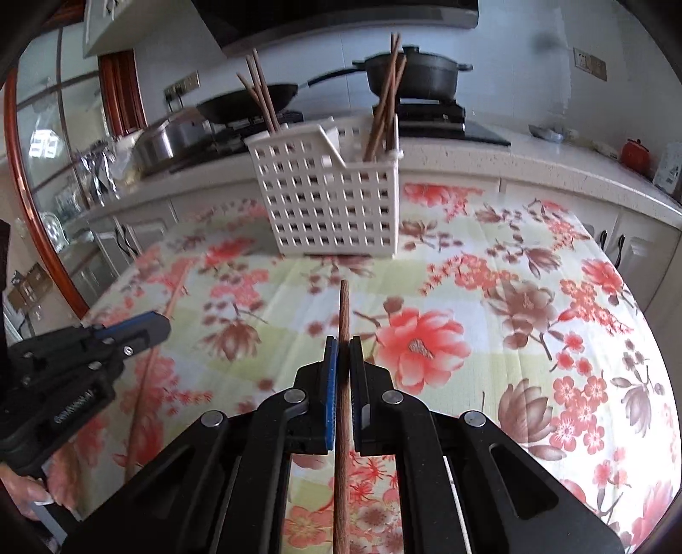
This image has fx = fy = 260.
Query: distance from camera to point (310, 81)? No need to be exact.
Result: Close to 59 cm.
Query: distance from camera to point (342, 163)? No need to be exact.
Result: Close to 22 cm.
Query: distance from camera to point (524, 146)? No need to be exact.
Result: Close to 37 cm.
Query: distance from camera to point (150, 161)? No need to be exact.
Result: Close to 71 cm.
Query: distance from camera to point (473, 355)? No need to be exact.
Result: Close to 18 cm.
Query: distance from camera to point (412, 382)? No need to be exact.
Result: Close to 17 cm.
